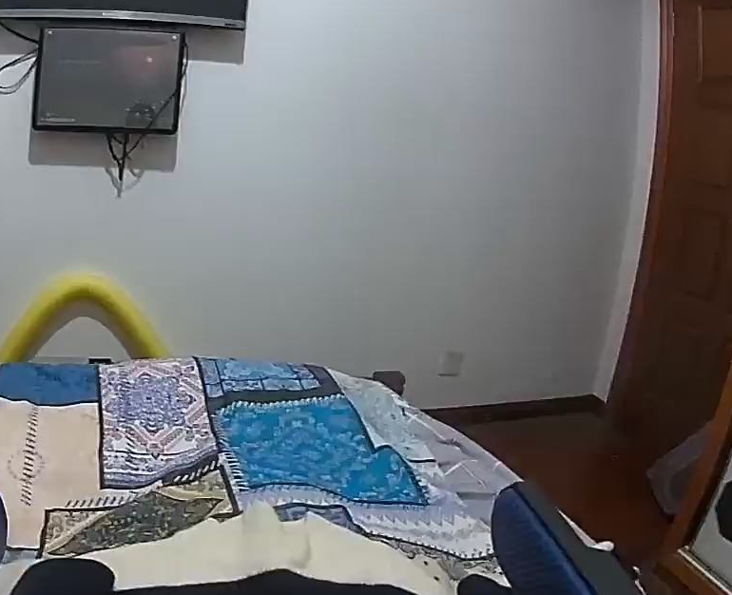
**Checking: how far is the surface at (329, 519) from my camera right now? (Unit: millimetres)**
611 millimetres

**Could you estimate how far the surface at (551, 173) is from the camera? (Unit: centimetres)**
216.6 centimetres

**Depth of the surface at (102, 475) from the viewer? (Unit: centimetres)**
69.6 centimetres

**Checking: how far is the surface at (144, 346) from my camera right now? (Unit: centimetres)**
164.0 centimetres

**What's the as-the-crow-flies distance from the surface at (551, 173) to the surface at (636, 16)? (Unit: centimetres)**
91.5 centimetres

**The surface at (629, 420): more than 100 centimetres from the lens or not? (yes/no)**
yes

